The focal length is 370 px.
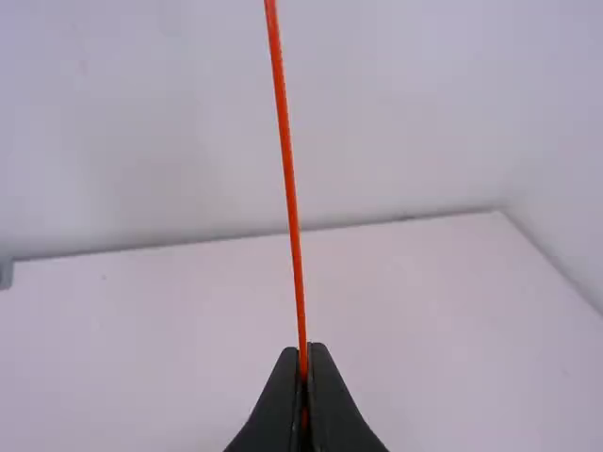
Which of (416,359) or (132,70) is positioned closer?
(132,70)

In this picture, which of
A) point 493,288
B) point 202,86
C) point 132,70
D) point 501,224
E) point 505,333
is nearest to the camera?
point 132,70

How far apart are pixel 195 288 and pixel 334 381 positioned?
14.20 inches

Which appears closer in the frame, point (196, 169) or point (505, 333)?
point (196, 169)

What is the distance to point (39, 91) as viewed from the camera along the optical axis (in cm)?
28.4

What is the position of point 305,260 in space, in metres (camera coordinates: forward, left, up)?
(0.484, -0.004, -0.039)

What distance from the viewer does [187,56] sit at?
308 millimetres

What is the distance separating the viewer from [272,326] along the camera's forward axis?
40.4 centimetres

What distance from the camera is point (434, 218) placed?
0.638 meters

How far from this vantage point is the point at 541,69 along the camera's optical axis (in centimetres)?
49.4

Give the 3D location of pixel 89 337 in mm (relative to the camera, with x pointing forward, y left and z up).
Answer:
(340, 198, -100)

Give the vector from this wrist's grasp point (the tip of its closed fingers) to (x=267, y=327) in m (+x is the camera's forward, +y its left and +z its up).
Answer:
(0.306, 0.039, -0.070)

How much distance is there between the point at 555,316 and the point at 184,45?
1.985 feet

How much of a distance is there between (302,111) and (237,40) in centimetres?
10.3

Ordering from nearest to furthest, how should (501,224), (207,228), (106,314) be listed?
(106,314)
(207,228)
(501,224)

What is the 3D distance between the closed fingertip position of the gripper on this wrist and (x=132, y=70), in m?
0.297

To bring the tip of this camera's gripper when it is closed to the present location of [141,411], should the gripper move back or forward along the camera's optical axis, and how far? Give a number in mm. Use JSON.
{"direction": "forward", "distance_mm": 216}

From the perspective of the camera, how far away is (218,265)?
0.440 m

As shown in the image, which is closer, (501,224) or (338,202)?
(338,202)

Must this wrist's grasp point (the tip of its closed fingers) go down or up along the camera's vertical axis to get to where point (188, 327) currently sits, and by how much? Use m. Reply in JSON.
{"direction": "down", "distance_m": 0.064}

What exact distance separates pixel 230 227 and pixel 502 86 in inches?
16.01

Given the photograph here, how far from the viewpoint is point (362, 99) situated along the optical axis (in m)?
0.413

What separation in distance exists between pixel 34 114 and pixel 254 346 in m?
0.284

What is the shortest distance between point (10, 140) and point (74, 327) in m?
0.172

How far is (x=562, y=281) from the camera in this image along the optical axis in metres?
0.616

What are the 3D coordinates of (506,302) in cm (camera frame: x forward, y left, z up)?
(53.9, -29.9, -10.6)

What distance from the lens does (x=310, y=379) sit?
7.3 centimetres
